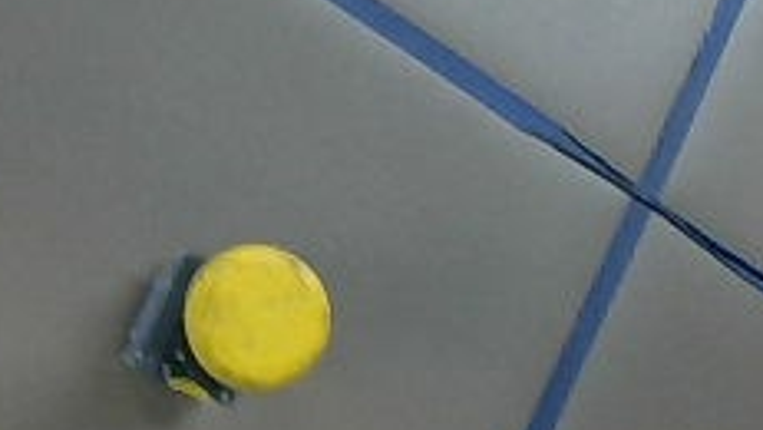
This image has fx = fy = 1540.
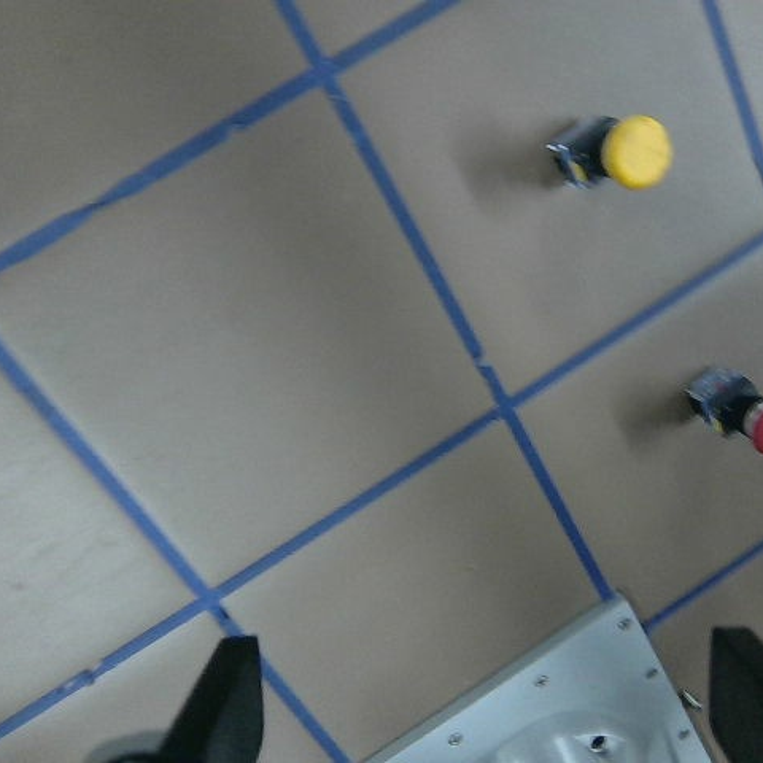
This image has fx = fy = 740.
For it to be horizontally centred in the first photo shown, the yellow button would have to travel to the right.
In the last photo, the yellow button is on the right.
